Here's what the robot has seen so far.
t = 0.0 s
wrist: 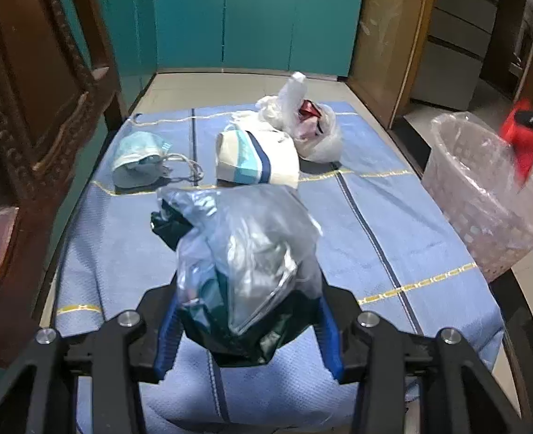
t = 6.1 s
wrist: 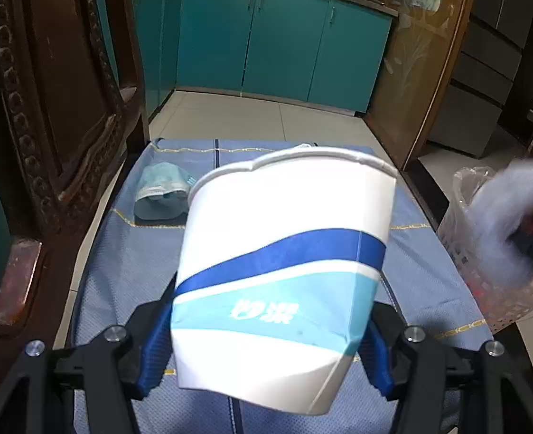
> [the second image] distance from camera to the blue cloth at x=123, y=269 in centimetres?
24.8 centimetres
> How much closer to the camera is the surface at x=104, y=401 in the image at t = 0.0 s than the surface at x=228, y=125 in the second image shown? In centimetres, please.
139.7 centimetres
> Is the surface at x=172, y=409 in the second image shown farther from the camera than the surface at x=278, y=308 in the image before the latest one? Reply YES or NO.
YES
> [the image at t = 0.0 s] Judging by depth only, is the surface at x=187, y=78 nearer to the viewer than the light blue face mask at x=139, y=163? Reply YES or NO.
NO
